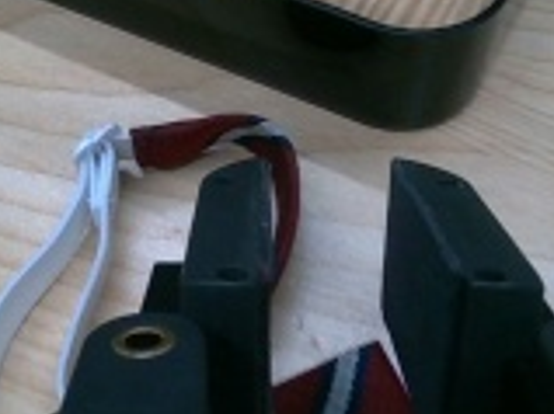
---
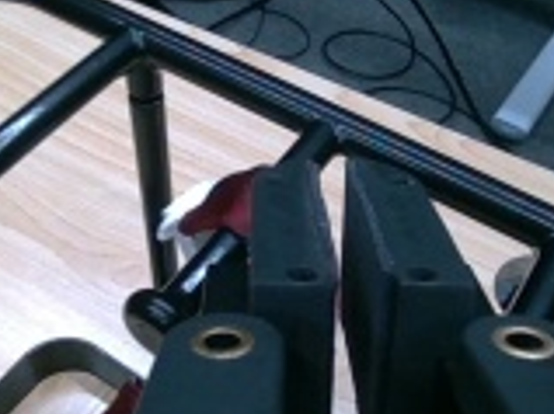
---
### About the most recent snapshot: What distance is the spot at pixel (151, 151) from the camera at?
172 millimetres

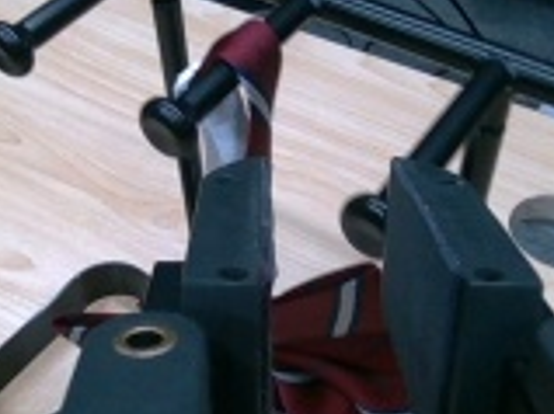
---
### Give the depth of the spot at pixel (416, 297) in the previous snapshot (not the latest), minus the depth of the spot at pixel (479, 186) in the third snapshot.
-91 millimetres

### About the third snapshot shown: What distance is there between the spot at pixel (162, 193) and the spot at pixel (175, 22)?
194 millimetres

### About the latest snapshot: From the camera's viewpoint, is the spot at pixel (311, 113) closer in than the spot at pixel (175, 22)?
no

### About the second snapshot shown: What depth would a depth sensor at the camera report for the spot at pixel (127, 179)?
380 millimetres

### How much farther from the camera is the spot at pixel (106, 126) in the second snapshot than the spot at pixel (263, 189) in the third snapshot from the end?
304 millimetres

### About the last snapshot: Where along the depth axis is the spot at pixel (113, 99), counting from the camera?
440 millimetres

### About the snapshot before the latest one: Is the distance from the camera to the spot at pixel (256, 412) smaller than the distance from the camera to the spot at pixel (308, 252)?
yes

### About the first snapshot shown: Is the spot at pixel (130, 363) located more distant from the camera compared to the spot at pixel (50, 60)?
no

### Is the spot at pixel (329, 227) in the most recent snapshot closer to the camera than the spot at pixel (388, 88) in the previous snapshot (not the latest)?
yes

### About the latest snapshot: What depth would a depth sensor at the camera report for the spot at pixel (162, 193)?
386 millimetres

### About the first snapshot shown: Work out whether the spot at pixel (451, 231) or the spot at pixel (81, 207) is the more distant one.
the spot at pixel (81, 207)

